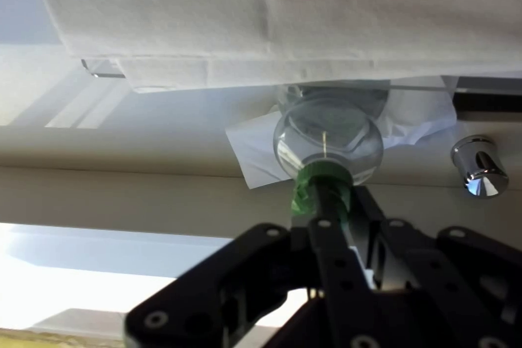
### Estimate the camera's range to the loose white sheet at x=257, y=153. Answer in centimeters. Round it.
41 centimeters

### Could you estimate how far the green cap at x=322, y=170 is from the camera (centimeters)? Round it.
18 centimeters

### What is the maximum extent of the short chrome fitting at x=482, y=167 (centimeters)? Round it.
7 centimeters

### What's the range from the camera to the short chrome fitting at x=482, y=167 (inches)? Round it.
15 inches

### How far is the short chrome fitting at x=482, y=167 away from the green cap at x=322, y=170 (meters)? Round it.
0.27 meters

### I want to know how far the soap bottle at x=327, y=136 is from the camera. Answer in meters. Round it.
0.19 meters

